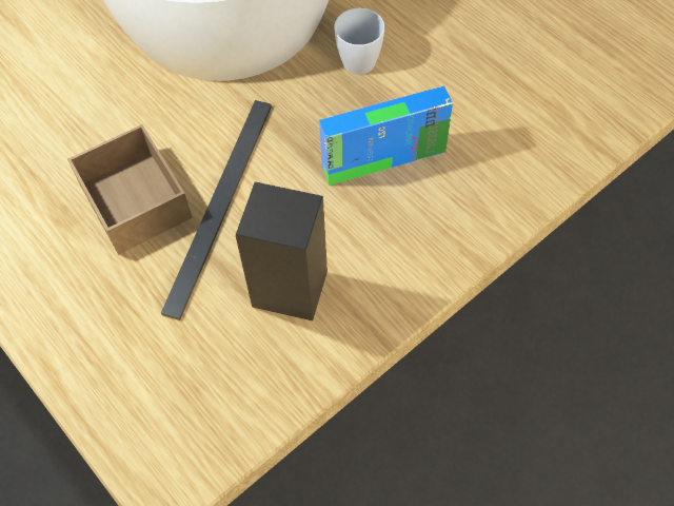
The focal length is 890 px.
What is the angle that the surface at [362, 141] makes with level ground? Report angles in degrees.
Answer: 90
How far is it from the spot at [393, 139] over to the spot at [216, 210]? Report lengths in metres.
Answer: 0.164
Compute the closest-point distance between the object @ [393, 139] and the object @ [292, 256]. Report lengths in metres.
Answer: 0.083
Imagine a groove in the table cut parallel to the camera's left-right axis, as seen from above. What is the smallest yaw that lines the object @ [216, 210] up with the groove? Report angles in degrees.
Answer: 73
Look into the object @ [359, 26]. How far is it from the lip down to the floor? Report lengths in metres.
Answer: 0.046
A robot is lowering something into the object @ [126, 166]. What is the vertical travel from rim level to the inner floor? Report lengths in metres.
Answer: 0.037
